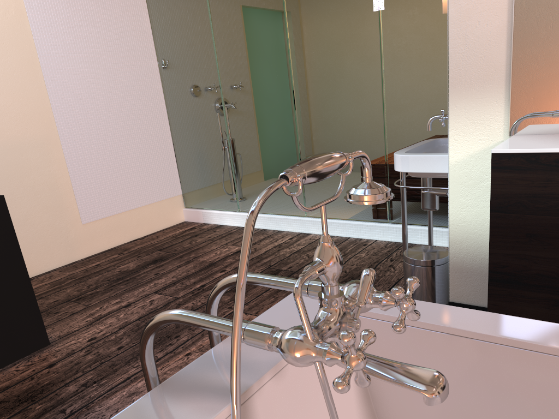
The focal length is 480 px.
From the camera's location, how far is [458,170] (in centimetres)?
201

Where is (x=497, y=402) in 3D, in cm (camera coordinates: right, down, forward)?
(39, 32, 88)

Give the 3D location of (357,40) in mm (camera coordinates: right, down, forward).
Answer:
(508, -1230, 3159)

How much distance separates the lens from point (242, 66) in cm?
372

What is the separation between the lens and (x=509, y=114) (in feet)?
6.03

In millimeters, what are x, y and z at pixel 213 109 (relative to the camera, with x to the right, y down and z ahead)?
(-550, -986, 4008)

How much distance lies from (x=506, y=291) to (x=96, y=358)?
177 cm

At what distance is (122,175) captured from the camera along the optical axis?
13.0 ft

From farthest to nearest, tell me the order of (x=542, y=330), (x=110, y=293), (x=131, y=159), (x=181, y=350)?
(x=131, y=159)
(x=110, y=293)
(x=181, y=350)
(x=542, y=330)

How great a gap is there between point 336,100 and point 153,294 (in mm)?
1785

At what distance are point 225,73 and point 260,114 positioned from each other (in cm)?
45

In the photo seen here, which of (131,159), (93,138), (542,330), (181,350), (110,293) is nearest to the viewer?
(542,330)

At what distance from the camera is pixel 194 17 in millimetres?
3845

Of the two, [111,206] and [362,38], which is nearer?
[362,38]

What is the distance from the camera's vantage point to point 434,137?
3056 millimetres

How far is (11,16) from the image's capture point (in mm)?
3199

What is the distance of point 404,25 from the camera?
9.73 feet

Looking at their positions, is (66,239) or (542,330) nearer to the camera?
(542,330)

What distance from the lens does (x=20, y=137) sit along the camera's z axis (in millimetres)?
3284

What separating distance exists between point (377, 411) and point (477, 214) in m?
1.24

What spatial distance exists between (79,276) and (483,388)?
3.02 m

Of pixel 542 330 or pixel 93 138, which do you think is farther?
pixel 93 138

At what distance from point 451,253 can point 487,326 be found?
133 cm
